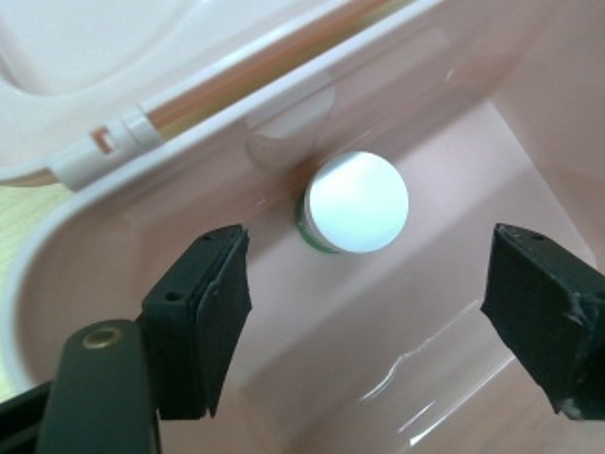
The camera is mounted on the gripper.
In reality, the white-capped bottle at (356, 203) is 1.7in wide.
The white-capped bottle at (356, 203) has a depth from the camera of 6.2in.
